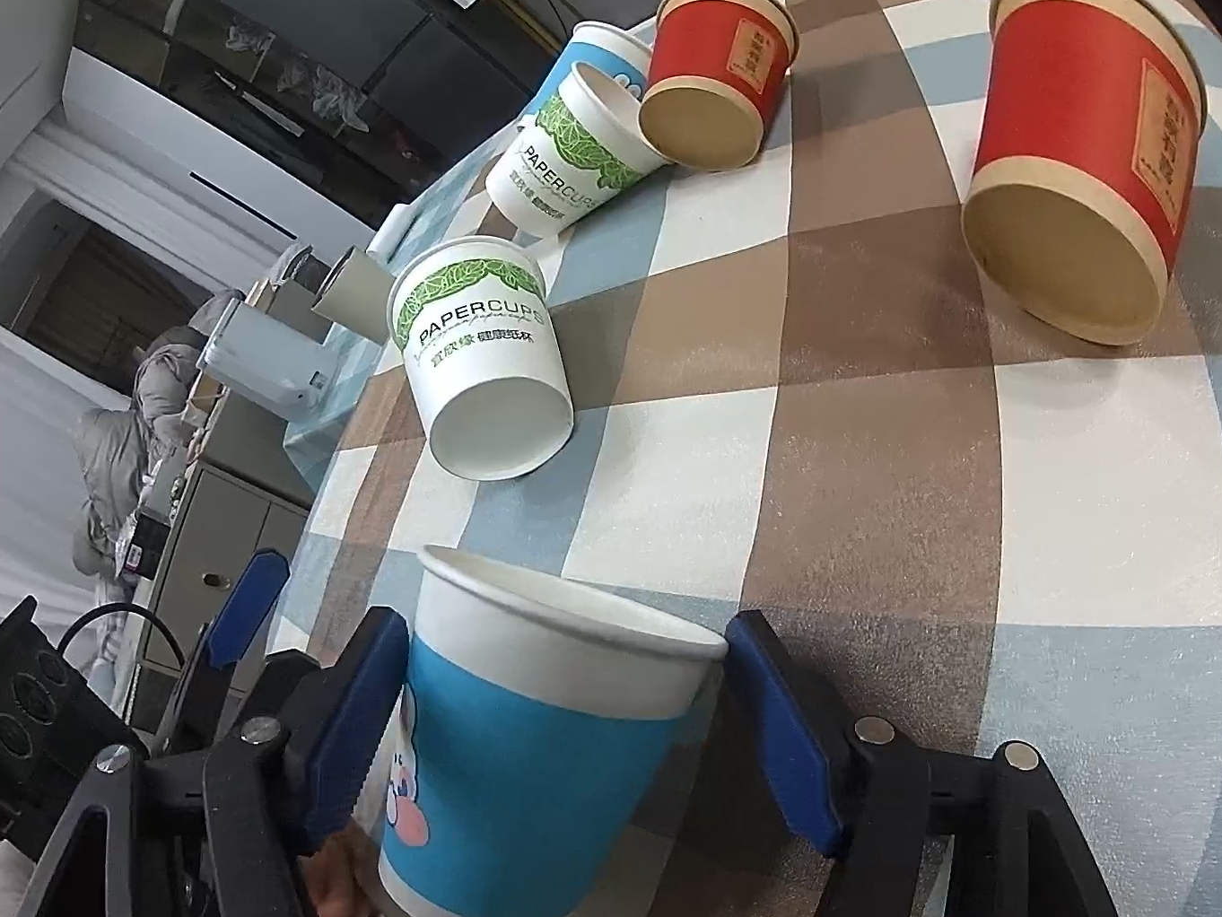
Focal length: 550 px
Reading this photo right to left, which comes first, the red cup near column 725, row 47 or the white cup near column 471, row 326?
A. the red cup
B. the white cup
Answer: A. the red cup
A list of the two items meant to run from left to right was accidentally written right to left. Which item heads that mistaken list, the red cup near column 725, row 47 or the white cup near column 471, row 326?
A. the white cup
B. the red cup
Answer: B. the red cup
